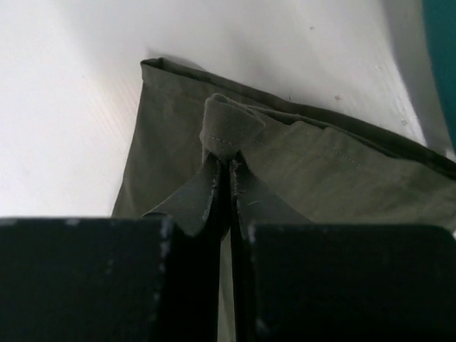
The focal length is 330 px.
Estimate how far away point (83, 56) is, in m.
0.321
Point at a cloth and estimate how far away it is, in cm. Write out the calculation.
Pixel: (342, 169)
Opposite edges: (133, 137), (429, 149)
Size in pixels = √((429 - 133)² + (149 - 137)²) = 296 px
True size ≈ 25.0 cm
Depth = focal length × true size / size in pixels = 330 × 25.0 / 296 = 27.9 cm
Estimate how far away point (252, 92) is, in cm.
27.7
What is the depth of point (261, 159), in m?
0.283
